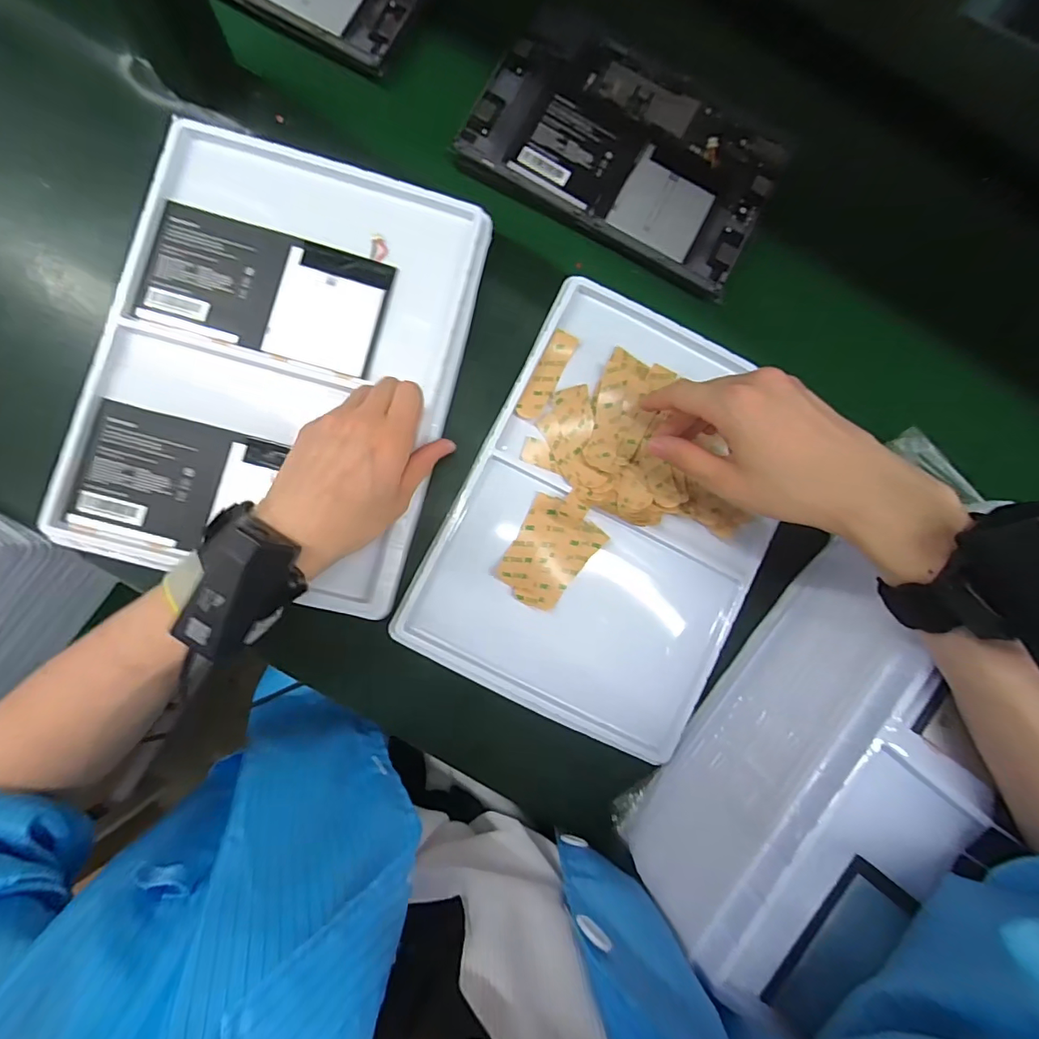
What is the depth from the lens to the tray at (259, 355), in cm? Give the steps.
Edges: (284, 145), (155, 569)
Physical size across the view: about 33.5 cm
Apparent size = sqrt((284 - 155)^2 + (569 - 145)^2) = 443 px
Focal length: about 500 px
Distance from the camera = focal length * physical size / apparent size = 500 * 33.5 / 443 = 37.8 cm
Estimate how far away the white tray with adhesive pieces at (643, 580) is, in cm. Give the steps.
Edges: (705, 339), (522, 707)
Physical size across the view: about 33.6 cm
Apparent size = sqrt((705 - 522)^2 + (707 - 339)^2) = 411 px
Distance from the camera = focal length * physical size / apparent size = 500 * 33.6 / 411 = 40.9 cm
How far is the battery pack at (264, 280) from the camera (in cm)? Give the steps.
Edges: (148, 257), (380, 323)
Physical size across the view: about 18.2 cm
Apparent size = sqrt((380 - 148)^2 + (323 - 257)^2) = 241 px
Distance from the camera = focal length * physical size / apparent size = 500 * 18.2 / 241 = 37.8 cm
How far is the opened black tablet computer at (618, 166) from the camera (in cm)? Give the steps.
Edges: (487, 82), (755, 226)
Physical size across the view: about 26.4 cm
Apparent size = sqrt((755 - 487)^2 + (226 - 82)^2) = 304 px
Distance from the camera = focal length * physical size / apparent size = 500 * 26.4 / 304 = 43.4 cm
